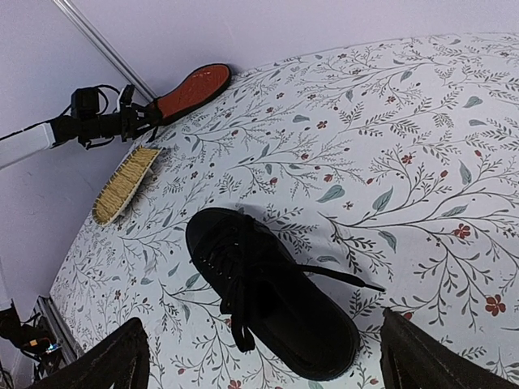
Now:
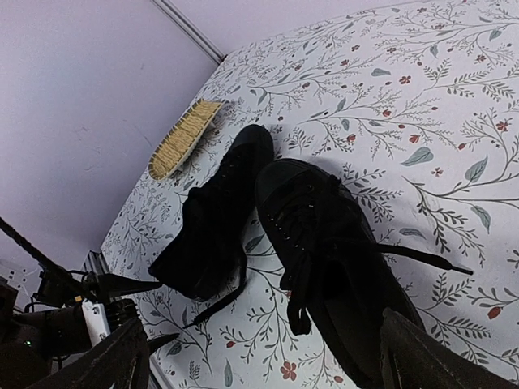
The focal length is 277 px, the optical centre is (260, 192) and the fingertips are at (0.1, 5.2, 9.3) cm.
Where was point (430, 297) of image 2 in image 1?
[348, 311]
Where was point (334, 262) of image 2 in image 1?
[263, 282]
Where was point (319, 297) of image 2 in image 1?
[257, 316]
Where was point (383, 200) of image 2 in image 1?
[302, 234]
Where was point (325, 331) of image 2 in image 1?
[269, 341]
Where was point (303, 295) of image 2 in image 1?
[241, 316]
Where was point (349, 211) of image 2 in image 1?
[268, 241]
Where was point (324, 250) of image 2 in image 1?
[253, 274]
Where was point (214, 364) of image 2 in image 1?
out of view
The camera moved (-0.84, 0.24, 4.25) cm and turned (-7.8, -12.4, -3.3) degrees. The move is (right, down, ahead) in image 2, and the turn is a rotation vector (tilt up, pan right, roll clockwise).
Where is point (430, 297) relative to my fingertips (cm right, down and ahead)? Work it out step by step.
Same point in image 1: (348, 311)
Lens distortion: too large to triangulate
Depth by eye ≈ 17.3 cm
Right of the camera ≈ 12.9 cm
Down from the camera ≈ 7.9 cm
Offset = (right, down, depth) - fingertips = (12.9, 7.9, 17.3) - (0.1, 5.2, 9.3) = (12.8, 2.7, 8.0) cm
Between the fingers? no
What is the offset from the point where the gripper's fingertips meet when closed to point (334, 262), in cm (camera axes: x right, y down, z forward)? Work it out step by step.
Same point in image 1: (263, 282)
Lens distortion: too large to triangulate
Depth by eye ≈ 17.9 cm
Right of the camera ≈ 5.0 cm
Down from the camera ≈ 4.7 cm
Offset = (right, down, depth) - fingertips = (5.0, 4.7, 17.9) - (0.1, 5.2, 9.3) = (4.9, -0.5, 8.6) cm
Between the fingers? no
